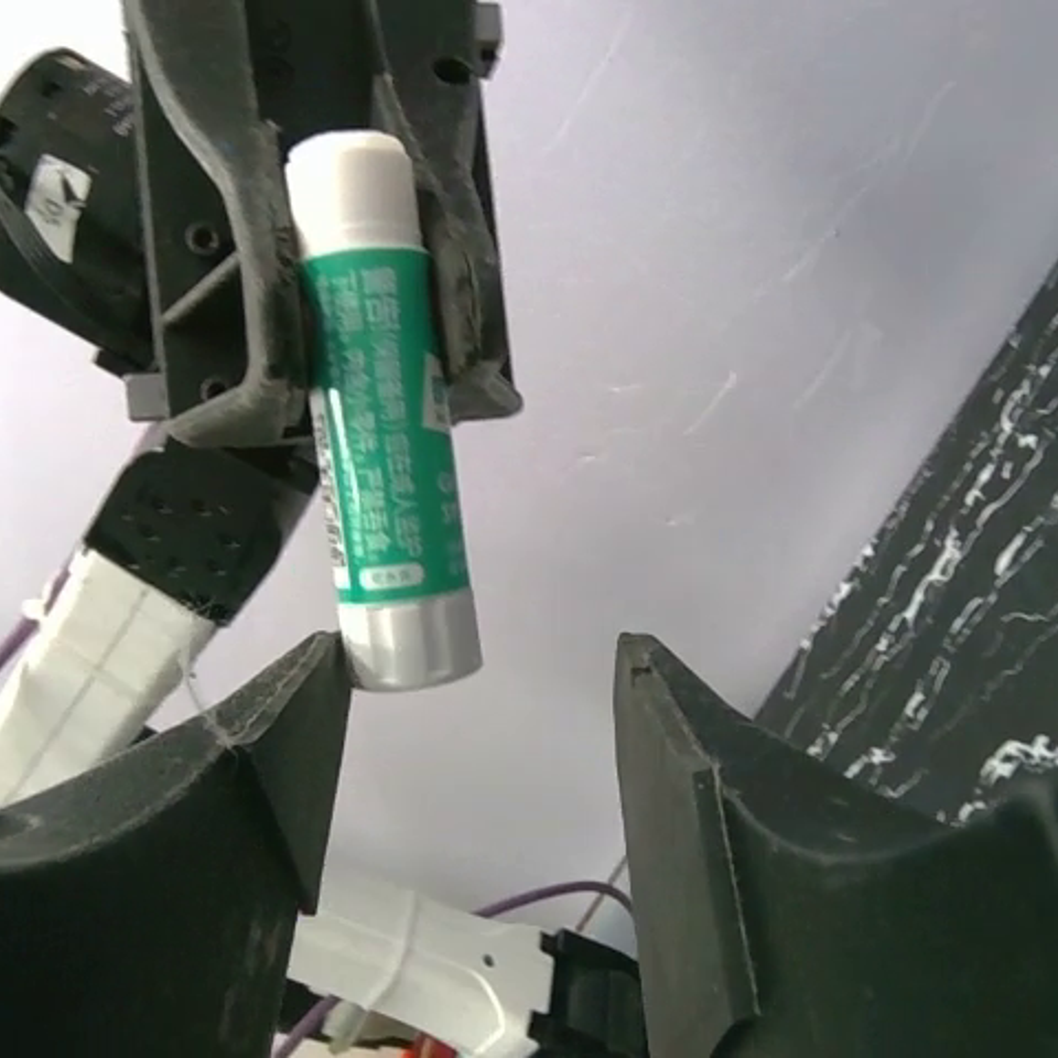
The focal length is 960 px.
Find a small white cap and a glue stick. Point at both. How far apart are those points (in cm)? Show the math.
Small white cap: pixel (347, 170), depth ≈ 12.5 cm
Glue stick: pixel (378, 395), depth ≈ 12.6 cm
Offset across the image ≈ 3.0 cm
Depth offset = 12.6 − 12.5 = 0.1 cm
Straight-line distance = √(offset across the image² + depth offset²) = √(3.0² + 0.1²) = 3.0 cm
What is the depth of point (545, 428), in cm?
71.9
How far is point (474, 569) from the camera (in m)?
0.763
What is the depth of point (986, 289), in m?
0.673
